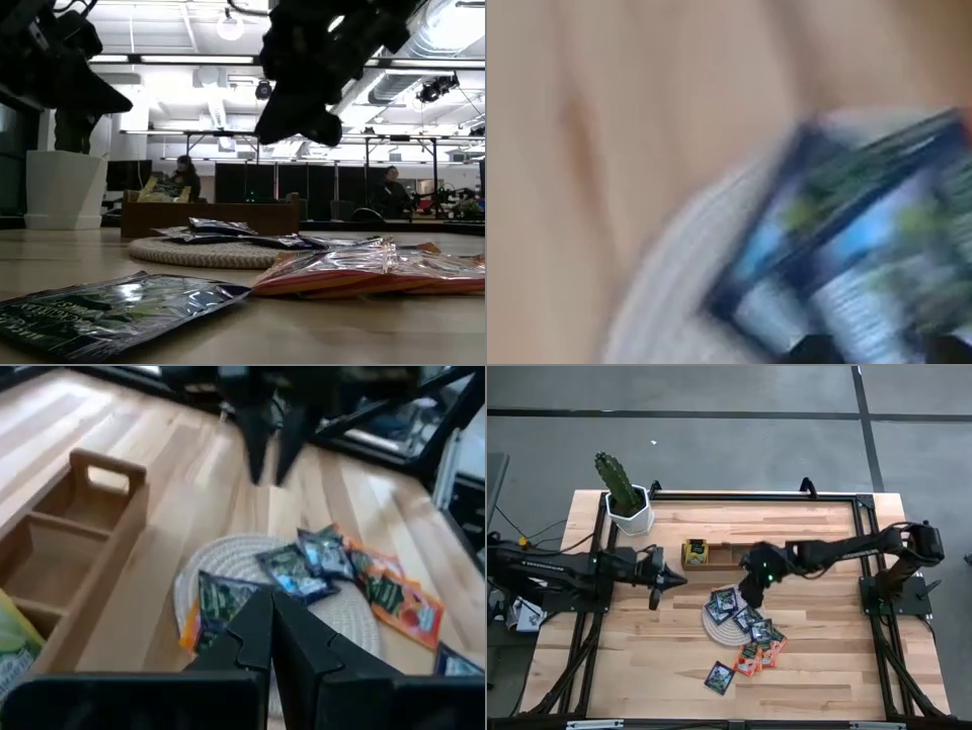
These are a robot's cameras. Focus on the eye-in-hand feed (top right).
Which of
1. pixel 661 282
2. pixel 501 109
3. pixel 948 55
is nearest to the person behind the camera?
pixel 948 55

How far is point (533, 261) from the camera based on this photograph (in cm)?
31.2

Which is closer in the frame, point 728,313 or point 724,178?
point 728,313

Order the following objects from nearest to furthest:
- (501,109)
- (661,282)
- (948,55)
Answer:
(948,55) → (661,282) → (501,109)

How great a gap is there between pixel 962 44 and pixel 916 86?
0.068ft

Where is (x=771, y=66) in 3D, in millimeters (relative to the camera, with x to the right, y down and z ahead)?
(17, -44, 282)

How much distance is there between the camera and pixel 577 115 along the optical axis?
1.069 feet

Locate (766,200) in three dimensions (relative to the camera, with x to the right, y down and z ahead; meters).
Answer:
(0.013, 0.007, 0.248)

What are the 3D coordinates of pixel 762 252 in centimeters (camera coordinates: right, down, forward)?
(1.1, 2.4, 24.1)

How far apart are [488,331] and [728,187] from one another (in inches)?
4.89

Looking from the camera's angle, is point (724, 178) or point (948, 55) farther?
point (724, 178)

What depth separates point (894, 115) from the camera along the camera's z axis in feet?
0.80

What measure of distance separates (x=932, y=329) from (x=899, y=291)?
0.048 feet

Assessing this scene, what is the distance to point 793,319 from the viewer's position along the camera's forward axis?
0.744 ft

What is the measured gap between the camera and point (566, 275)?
300mm

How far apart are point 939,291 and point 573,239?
0.16 meters

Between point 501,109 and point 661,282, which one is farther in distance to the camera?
point 501,109

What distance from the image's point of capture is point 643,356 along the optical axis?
26.1cm

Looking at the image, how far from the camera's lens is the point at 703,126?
0.948 ft

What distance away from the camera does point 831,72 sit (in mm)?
267

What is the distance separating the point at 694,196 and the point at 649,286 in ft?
0.12

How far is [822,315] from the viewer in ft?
0.71

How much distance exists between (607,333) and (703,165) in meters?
0.07
